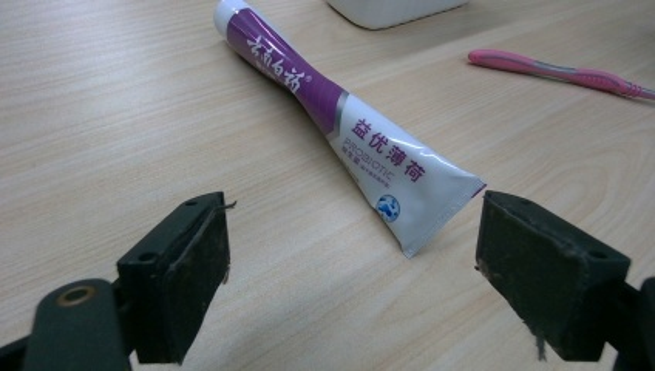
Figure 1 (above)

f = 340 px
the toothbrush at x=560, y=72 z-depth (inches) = 10.0
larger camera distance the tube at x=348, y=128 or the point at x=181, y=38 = point at x=181, y=38
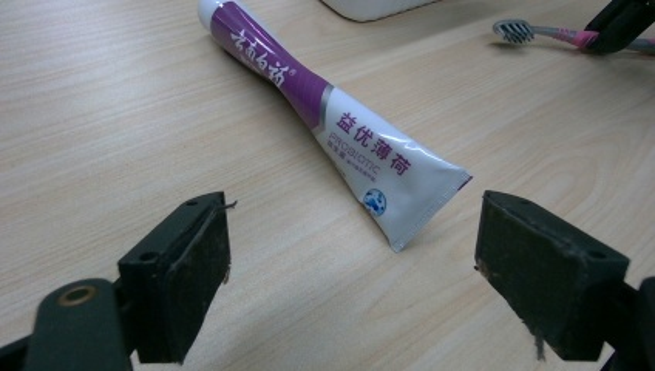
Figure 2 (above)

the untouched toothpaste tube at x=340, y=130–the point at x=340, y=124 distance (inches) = 0.1
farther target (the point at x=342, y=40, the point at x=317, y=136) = point at x=342, y=40
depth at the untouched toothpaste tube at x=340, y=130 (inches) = 6.0
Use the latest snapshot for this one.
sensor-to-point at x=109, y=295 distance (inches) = 2.4
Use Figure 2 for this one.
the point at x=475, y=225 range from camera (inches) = 6.5
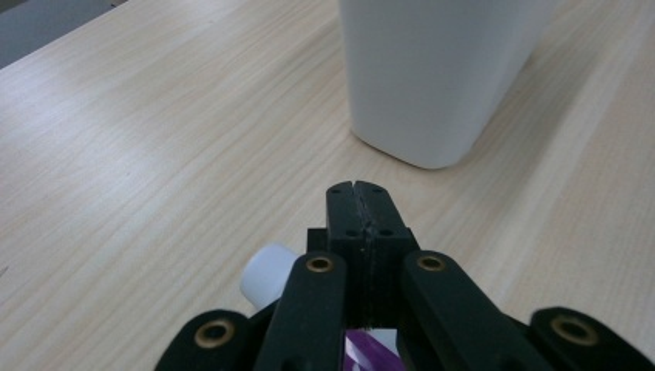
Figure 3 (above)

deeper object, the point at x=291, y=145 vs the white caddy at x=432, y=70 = point at x=291, y=145
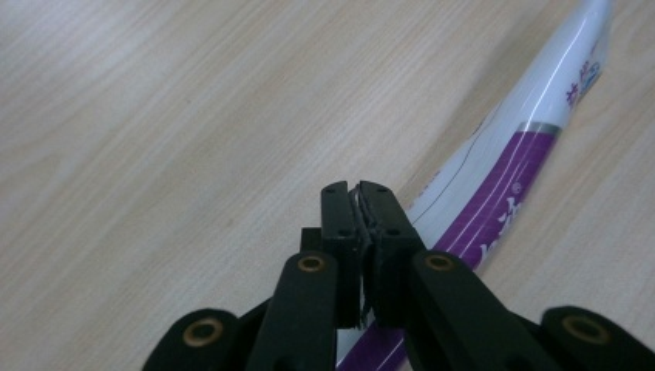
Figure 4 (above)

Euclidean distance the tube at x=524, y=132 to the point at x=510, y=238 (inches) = 1.6
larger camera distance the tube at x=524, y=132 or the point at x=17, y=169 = point at x=17, y=169
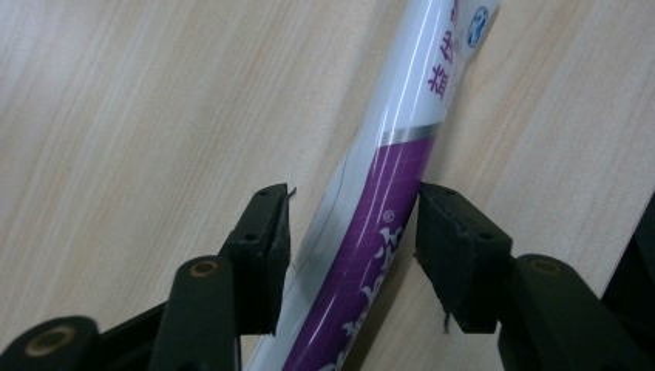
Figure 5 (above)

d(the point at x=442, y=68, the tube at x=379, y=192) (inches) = 1.7
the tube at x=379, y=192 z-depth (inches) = 4.0
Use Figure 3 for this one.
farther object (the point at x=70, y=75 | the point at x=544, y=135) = point at x=70, y=75
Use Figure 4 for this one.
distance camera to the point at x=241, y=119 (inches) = 6.2
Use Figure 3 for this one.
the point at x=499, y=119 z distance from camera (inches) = 7.8
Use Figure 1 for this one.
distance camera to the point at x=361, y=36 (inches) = 10.3
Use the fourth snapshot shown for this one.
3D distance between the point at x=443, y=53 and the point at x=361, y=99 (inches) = 1.8
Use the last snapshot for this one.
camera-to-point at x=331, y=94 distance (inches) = 5.2
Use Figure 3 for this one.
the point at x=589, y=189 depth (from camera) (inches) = 6.6
